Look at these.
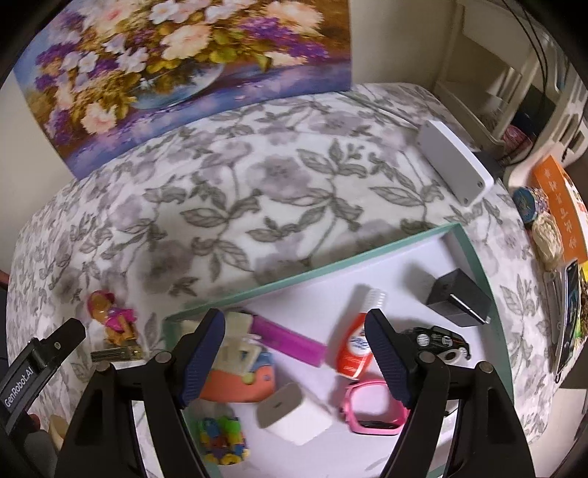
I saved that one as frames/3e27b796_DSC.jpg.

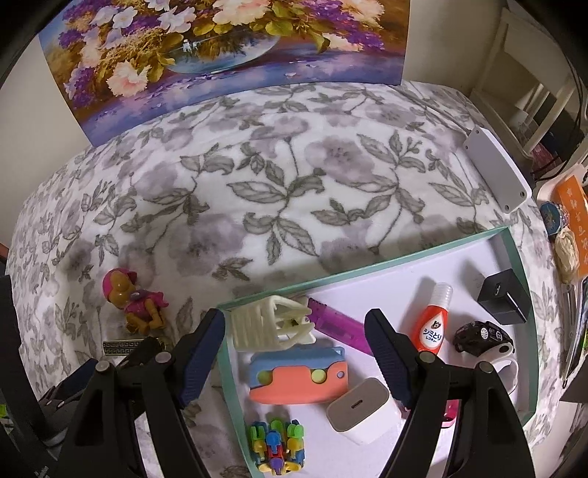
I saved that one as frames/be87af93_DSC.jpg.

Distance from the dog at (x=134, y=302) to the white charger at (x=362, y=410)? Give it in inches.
7.8

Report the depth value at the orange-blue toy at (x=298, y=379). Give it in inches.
5.4

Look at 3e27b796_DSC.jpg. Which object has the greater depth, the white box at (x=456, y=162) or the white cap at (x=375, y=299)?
white box

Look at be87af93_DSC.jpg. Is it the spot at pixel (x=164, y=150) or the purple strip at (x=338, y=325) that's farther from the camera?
spot at pixel (x=164, y=150)

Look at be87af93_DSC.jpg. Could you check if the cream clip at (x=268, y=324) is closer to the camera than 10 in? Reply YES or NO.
YES.

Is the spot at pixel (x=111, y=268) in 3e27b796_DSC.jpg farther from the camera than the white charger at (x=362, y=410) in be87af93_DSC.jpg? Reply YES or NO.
YES.

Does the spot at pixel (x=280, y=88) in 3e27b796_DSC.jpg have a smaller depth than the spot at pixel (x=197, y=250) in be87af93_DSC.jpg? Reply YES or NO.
NO.

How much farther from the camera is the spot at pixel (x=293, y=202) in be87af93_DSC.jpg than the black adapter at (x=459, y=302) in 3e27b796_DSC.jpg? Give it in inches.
2.6

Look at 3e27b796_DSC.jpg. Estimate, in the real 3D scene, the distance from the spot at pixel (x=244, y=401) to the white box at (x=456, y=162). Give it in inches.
12.8

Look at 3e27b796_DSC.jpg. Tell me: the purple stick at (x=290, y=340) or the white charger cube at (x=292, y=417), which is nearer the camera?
white charger cube

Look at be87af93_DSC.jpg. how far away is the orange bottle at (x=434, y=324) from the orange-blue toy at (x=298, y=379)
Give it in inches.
4.3

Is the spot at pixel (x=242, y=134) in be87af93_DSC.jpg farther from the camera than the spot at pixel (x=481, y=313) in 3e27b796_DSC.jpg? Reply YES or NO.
YES.

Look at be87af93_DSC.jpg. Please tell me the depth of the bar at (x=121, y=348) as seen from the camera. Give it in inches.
5.9

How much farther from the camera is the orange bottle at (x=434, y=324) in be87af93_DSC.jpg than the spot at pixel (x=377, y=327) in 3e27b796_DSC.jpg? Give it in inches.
1.8

